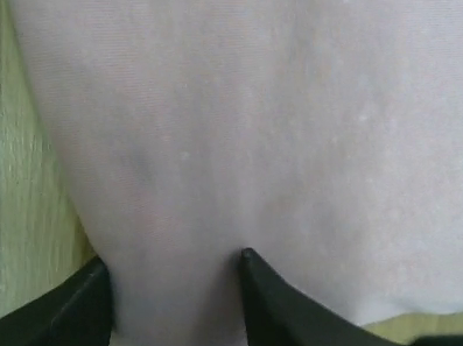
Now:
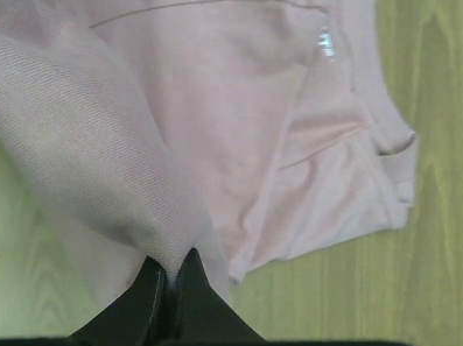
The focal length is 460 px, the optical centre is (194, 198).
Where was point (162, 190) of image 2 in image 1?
moved
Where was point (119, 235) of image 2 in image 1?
moved
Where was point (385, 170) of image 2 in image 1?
out of view
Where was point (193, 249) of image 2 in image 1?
on the gripper
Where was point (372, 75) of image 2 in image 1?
out of view
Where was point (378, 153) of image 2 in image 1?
out of view
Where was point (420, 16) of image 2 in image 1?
out of view
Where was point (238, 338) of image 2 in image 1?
on the gripper
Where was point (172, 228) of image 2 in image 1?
moved
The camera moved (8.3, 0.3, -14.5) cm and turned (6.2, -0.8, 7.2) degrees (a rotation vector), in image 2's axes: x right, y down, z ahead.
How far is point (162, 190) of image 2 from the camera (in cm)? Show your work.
Same point in image 1: it moved, so can't triangulate
Estimated depth ≈ 14.1 cm
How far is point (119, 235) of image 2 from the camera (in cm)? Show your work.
Same point in image 1: it moved, so can't triangulate
Estimated depth ≈ 13.8 cm
